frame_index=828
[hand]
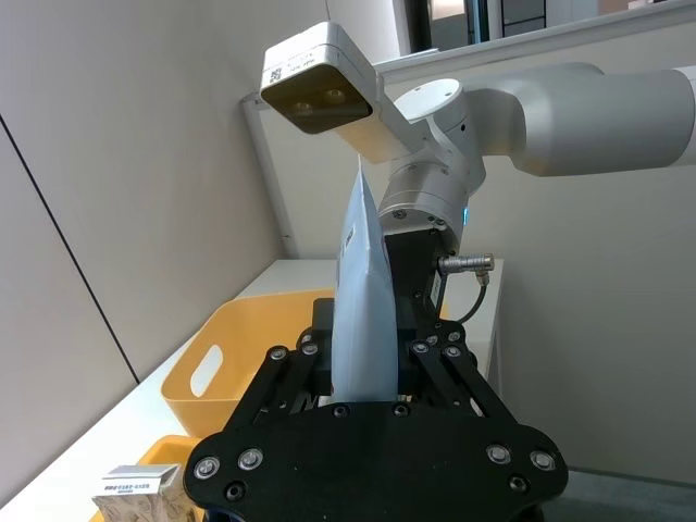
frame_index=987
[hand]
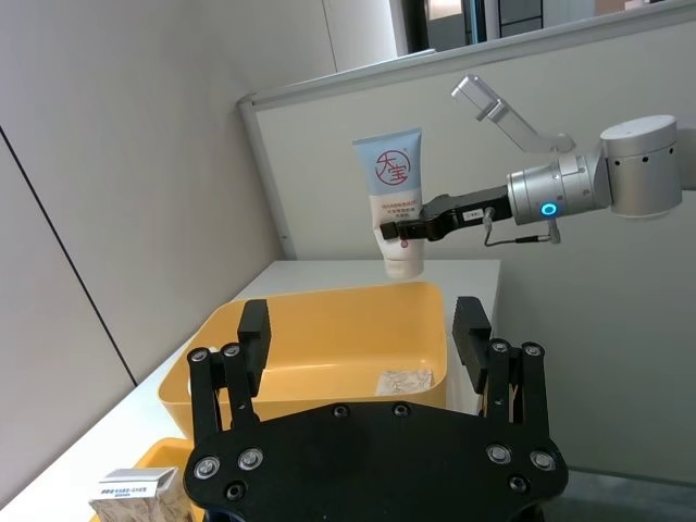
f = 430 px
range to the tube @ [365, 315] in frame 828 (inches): 5
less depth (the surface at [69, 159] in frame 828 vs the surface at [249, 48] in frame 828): surface at [69, 159] in frame 828
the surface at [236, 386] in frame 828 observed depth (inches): 21
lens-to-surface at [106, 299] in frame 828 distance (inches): 22
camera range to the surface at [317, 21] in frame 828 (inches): 45
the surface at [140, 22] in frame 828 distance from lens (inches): 24
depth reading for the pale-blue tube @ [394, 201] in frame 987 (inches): 19
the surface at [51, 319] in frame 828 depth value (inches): 20
